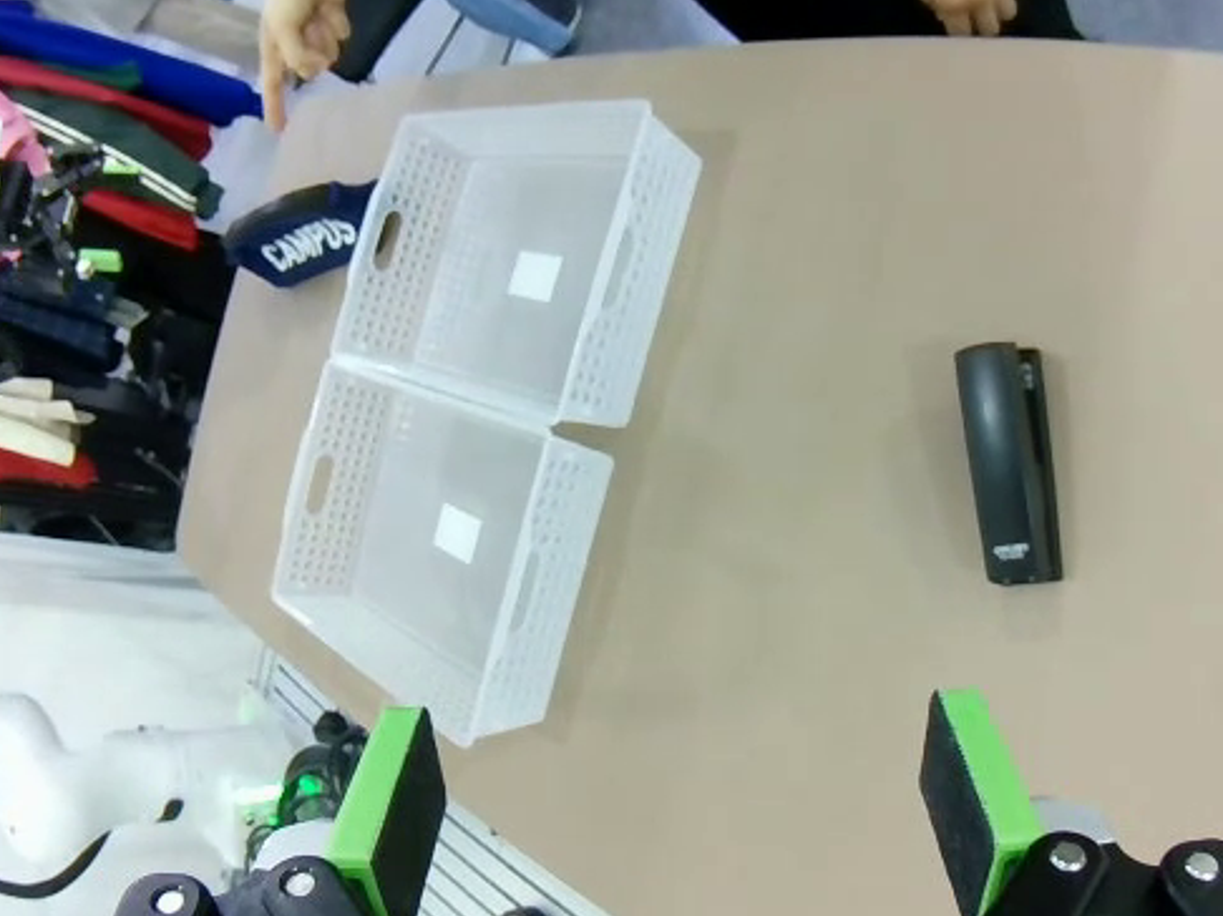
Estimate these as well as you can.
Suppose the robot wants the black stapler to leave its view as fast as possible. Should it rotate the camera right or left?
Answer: Left
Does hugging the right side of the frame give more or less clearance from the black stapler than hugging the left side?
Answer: Less
